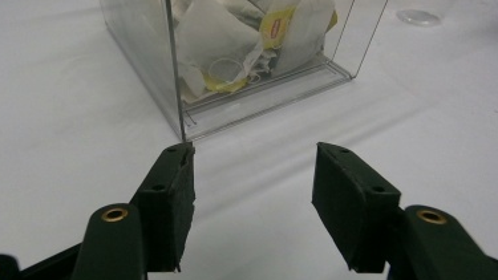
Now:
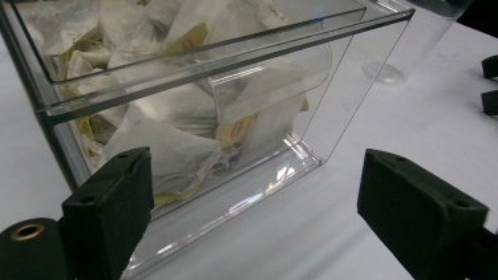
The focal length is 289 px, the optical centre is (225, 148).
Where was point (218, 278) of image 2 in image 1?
[260, 145]
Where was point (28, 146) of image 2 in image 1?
[111, 64]
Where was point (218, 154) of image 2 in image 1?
[260, 49]
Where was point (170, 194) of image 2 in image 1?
[221, 81]
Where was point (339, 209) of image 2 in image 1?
[366, 109]
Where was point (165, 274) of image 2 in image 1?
[218, 140]
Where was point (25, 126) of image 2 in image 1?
[107, 52]
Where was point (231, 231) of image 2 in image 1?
[271, 118]
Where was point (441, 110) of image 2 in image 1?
[477, 45]
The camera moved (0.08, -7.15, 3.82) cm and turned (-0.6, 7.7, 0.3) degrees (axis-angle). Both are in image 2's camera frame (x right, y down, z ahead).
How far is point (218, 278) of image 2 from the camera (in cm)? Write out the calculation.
Match in image 1: (260, 145)
Lens distortion: small
With the camera's turn undone = (260, 145) rotated by (0.6, -7.7, -0.3) degrees = (221, 142)
Shift in y = 142 − 278 = -136 px
Pixels from centre = 142 − 148 = -6 px
Depth = (focal length × move down − pixels from centre × move ahead) ÷ shift = (289 × (-7.15) − (-6) × 3.82) ÷ (-136) = (-2066.35 − (-22.92)) ÷ (-136) = -2043.43 ÷ (-136) = 15.0 cm
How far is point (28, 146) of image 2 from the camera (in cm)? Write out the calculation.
Match in image 1: (111, 64)
Lens distortion: small
With the camera's turn undone = (111, 64) rotated by (0.6, -7.7, -0.3) degrees = (62, 56)
Shift in y = 56 − 146 = -90 px
Pixels from centre = 56 − 148 = -92 px
Depth = (focal length × move down − pixels from centre × move ahead) ÷ shift = (289 × (-7.15) − (-92) × 3.82) ÷ (-90) = (-2066.35 − (-351.44)) ÷ (-90) = -1714.91 ÷ (-90) = 19.1 cm
